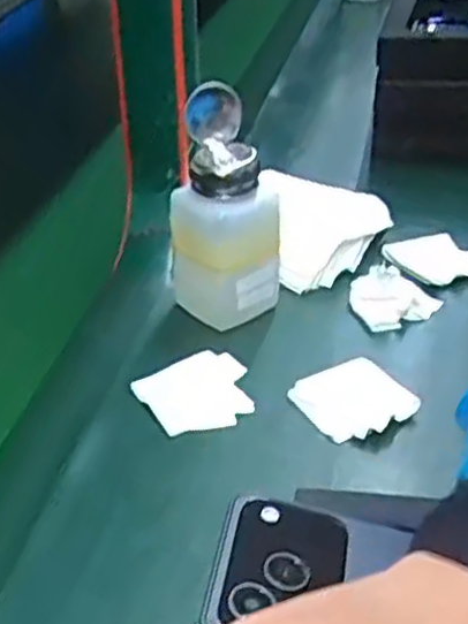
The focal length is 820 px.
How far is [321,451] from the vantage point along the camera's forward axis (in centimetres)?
42.6

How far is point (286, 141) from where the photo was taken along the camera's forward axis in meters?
0.742

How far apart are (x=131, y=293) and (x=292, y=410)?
0.592ft

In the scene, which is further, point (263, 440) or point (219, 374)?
point (219, 374)

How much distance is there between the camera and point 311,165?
744 mm

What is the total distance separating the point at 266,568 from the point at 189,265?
256mm

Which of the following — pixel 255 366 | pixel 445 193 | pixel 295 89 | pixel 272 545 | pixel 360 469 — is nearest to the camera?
pixel 272 545

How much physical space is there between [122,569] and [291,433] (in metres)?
0.119

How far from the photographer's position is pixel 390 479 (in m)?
0.416

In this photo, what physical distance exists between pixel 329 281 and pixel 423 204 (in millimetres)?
125

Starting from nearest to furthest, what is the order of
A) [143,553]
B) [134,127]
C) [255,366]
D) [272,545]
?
[272,545]
[143,553]
[255,366]
[134,127]

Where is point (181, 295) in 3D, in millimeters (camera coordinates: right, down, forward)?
(-34, -10, 535)

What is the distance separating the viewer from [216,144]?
0.492m

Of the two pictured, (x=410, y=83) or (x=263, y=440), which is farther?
(x=410, y=83)

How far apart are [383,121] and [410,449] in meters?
0.333

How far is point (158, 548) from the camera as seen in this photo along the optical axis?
15.09 inches

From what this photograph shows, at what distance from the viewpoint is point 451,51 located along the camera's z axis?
66.4 centimetres

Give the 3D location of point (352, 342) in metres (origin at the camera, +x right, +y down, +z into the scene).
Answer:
(0.070, 0.019, 0.496)

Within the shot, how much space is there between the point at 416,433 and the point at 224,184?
0.174 metres

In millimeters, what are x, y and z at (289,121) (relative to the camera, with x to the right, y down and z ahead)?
(47, -163, 754)

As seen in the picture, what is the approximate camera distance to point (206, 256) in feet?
1.620

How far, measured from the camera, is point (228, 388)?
1.543 ft

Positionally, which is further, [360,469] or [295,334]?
[295,334]
